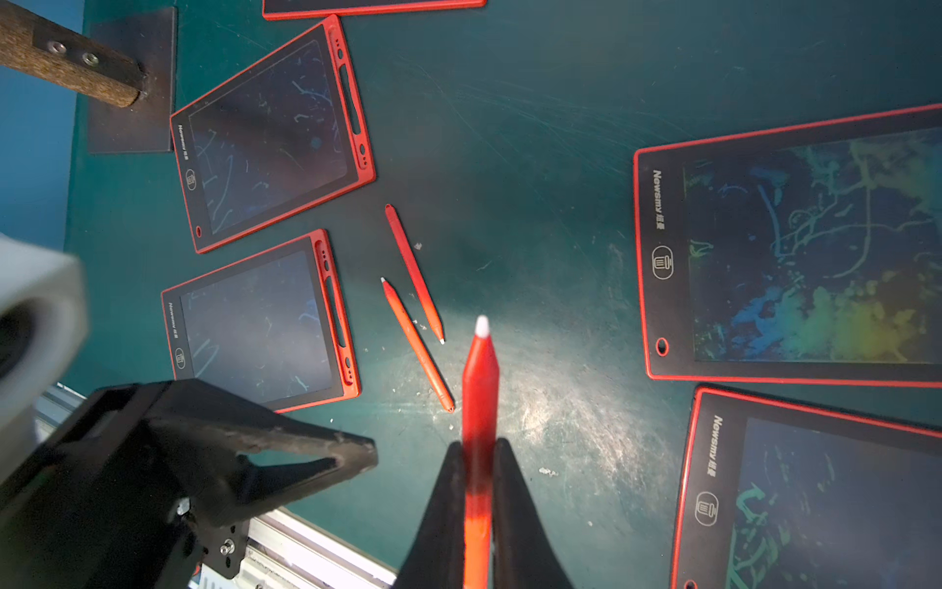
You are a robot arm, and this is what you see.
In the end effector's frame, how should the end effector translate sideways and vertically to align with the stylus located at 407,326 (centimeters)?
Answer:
Left by 6 centimeters, down by 7 centimeters.
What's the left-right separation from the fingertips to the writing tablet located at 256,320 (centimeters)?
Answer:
Left by 21 centimeters.
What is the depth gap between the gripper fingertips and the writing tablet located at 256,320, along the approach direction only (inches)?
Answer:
8 inches.
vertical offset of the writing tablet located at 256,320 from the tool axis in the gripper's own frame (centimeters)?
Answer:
Down by 9 centimeters.
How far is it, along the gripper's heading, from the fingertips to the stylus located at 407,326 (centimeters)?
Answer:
16 centimeters.
